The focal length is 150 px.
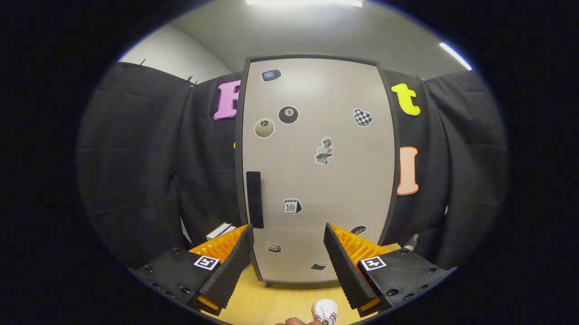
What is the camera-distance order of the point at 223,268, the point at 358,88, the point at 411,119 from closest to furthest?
the point at 223,268, the point at 358,88, the point at 411,119

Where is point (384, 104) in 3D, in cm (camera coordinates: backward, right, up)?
(-28.6, 22.8, 18.2)

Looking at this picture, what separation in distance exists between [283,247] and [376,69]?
2.052 feet

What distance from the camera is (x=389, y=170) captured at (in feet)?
0.987

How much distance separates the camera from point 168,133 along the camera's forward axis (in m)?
0.778

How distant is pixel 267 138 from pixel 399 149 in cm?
31.8

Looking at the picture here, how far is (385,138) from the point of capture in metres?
0.295

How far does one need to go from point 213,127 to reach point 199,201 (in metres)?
0.600

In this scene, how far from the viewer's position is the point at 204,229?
869mm

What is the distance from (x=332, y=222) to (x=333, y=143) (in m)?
0.212

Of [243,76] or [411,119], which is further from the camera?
[411,119]

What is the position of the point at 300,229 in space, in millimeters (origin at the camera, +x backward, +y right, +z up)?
(-332, 17, -171)

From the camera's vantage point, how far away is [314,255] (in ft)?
1.136

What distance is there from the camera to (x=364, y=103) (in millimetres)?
292

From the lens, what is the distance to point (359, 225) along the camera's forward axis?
0.320 m

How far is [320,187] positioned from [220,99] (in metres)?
1.019

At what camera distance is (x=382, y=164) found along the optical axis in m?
0.302

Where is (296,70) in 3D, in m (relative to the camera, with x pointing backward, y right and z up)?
(-0.301, 0.009, 0.288)

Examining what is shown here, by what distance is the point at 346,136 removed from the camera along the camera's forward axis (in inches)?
11.96

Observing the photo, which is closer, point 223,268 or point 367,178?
point 223,268

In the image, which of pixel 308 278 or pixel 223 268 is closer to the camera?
pixel 223 268

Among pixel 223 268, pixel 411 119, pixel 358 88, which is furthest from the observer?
pixel 411 119

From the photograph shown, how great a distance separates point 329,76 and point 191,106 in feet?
3.668
